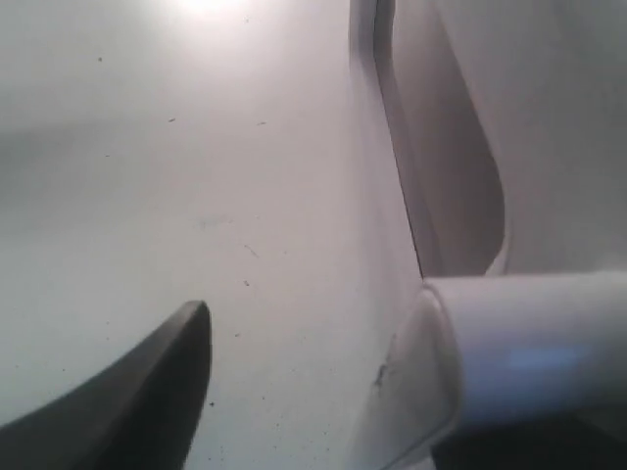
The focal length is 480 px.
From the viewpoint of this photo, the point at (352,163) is 387 millimeters away.
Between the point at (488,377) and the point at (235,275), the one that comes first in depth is the point at (488,377).
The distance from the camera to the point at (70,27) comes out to 507 millimeters.
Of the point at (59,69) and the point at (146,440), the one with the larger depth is the point at (59,69).
